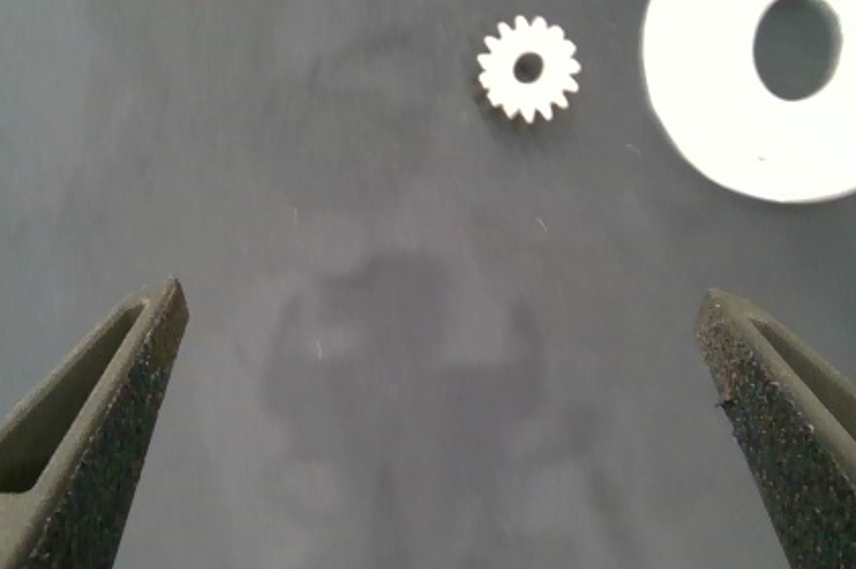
Question: I'm wondering whether the gear at (529, 64) is less wide than 9cm.
Answer: yes

Question: Please report the distance between the lens and the gear at (529, 64). Measure in cm.
Answer: Depth: 30.4cm.

